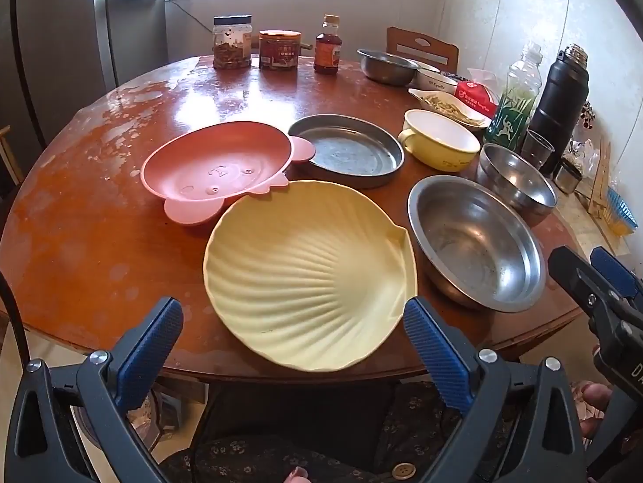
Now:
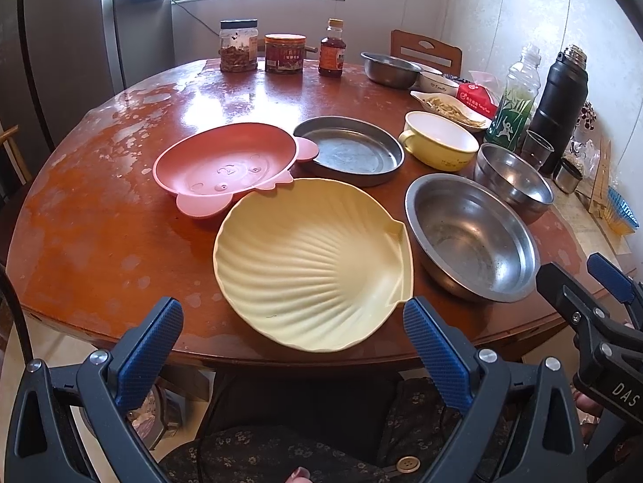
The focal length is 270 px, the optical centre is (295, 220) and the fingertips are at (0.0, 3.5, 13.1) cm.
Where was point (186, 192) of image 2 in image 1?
[175, 196]
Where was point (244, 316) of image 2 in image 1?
[237, 333]
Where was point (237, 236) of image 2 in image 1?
[229, 244]
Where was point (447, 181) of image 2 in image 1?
[450, 183]
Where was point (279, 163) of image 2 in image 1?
[274, 164]
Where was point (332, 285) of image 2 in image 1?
[331, 295]
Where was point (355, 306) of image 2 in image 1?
[356, 319]
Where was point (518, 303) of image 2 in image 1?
[520, 314]
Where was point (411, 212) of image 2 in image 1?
[413, 215]
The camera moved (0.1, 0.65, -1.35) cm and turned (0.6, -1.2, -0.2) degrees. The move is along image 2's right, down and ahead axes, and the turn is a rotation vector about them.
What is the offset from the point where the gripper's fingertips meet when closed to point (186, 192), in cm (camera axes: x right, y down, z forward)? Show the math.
Match in image 1: (175, 196)
Lens distortion: small
Without the rotation = (175, 196) rotated by (-0.6, 1.2, 0.2) degrees = (182, 199)
Shift in y = 199 − 192 = 7 px, too small to triangulate
Depth by eye ≈ 24.9 cm
Right of the camera ≈ -10.7 cm
Down from the camera ≈ -2.8 cm
From the fingertips = (right, down, depth) − fingertips = (-10.7, -2.8, 24.9) − (0.0, 3.5, 13.1) = (-10.7, -6.3, 11.8) cm
Between the fingers? no
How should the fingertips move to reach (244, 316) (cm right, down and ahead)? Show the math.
Match in image 1: (237, 333)
Lens distortion: too large to triangulate
Depth by eye ≈ 14.8 cm
Right of the camera ≈ -3.0 cm
Down from the camera ≈ 5.5 cm
From the fingertips = (right, down, depth) − fingertips = (-3.0, 5.5, 14.8) − (0.0, 3.5, 13.1) = (-3.0, 2.0, 1.7) cm
Between the fingers? no
